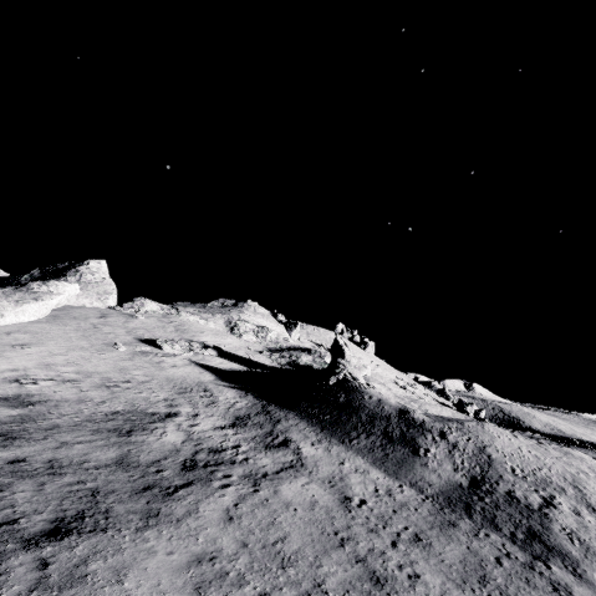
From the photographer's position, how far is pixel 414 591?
28.6 ft

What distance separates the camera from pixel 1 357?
848 inches

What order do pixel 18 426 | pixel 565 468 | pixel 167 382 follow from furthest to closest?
1. pixel 167 382
2. pixel 565 468
3. pixel 18 426

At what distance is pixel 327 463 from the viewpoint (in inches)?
670

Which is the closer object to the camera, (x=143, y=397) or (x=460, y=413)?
(x=143, y=397)

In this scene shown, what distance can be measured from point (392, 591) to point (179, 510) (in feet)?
18.6

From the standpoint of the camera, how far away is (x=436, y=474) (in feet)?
55.6

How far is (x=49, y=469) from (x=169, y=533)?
16.5ft

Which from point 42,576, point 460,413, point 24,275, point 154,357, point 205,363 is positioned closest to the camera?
point 42,576

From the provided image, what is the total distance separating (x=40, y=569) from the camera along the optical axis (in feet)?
23.5

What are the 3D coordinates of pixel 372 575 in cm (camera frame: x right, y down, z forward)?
(172, 642, 905)

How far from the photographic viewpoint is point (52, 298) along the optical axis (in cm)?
3367

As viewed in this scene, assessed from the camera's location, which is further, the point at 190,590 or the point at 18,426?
the point at 18,426

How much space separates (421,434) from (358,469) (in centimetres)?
561

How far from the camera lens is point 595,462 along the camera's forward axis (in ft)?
76.8

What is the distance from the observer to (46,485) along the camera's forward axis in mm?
10737

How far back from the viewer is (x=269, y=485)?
13.6 meters

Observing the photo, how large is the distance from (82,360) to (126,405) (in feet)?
22.7

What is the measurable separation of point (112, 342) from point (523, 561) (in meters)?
28.3

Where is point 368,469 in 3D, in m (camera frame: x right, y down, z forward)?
(3.05, 7.45, 16.96)

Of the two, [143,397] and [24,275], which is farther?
[24,275]

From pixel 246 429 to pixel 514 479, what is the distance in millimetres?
12616

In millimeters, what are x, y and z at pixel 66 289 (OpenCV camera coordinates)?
(-21587, -632, 37479)
